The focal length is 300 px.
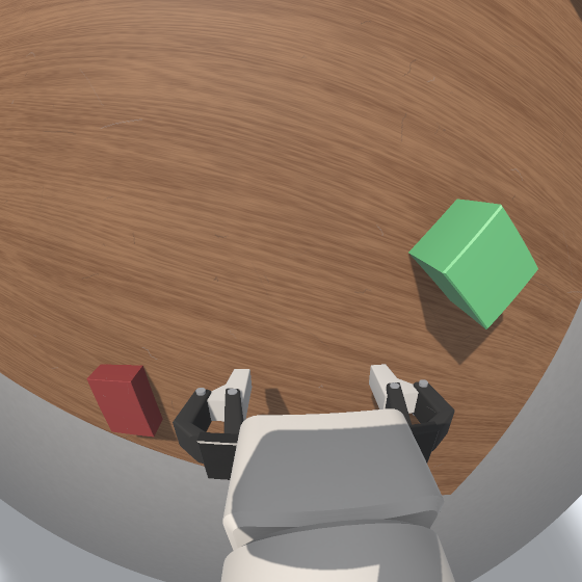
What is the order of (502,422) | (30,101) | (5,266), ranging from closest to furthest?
(30,101)
(5,266)
(502,422)

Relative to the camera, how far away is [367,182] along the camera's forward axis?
153mm

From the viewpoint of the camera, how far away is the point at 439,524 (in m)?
1.646

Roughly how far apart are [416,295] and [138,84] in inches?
8.37

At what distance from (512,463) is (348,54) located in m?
2.368

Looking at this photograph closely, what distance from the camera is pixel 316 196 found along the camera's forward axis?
6.16 inches

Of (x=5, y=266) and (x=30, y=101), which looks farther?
(x=5, y=266)

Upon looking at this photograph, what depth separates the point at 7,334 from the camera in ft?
0.617

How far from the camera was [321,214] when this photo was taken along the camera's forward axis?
0.160 m

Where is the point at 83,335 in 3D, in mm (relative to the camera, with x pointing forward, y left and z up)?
(185, 154, -33)

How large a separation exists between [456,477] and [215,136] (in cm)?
36.6

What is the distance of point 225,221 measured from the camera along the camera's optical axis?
0.161m

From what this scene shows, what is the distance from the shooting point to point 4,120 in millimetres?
129

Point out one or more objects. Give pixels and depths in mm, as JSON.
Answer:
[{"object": "block", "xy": [126, 399], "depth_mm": 177}, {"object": "cube", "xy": [476, 259], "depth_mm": 121}]

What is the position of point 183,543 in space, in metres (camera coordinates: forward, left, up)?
(1.729, 0.873, -2.045)

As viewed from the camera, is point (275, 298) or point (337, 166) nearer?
point (337, 166)

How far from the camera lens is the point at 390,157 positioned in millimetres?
149

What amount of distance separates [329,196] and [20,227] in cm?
22.4
